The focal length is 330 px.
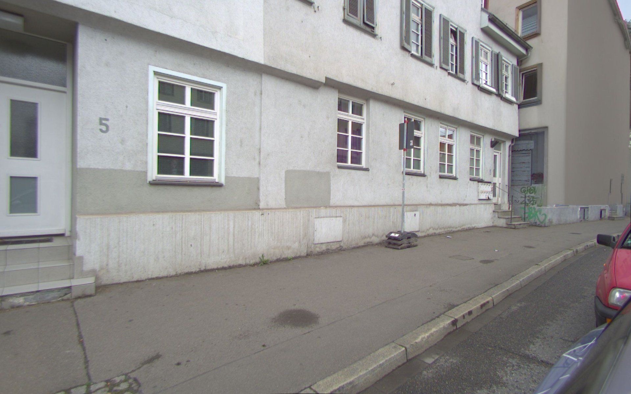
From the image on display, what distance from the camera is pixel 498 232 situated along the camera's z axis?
34.3ft

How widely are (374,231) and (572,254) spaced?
15.5ft

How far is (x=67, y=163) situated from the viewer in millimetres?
4852

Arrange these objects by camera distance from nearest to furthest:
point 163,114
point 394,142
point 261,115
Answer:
point 163,114, point 261,115, point 394,142

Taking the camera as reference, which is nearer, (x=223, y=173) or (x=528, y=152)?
(x=223, y=173)

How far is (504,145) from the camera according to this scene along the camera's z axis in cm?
1354

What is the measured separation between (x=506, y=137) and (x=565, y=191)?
3.84m

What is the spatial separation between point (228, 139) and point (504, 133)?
12.0 m

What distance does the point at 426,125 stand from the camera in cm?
973

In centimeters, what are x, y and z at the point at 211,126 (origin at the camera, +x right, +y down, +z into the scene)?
(-171, -110, 558)

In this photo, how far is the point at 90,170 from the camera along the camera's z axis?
4385 mm

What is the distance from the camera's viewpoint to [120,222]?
448 cm

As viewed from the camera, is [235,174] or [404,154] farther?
[404,154]

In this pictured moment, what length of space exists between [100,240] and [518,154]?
616 inches

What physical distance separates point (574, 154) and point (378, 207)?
38.0ft

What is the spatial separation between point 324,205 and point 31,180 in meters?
4.92

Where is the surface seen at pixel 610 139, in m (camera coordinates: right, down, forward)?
(14.49, -2.52, 15.81)

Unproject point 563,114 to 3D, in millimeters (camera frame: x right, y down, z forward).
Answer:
(10523, -3178, 13599)

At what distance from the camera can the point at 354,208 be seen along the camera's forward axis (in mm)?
7500

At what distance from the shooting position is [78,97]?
4328mm

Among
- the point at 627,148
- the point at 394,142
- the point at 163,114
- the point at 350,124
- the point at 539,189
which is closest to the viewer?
the point at 163,114

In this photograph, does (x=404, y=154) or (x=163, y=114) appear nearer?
(x=163, y=114)

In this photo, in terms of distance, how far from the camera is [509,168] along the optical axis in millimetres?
13531
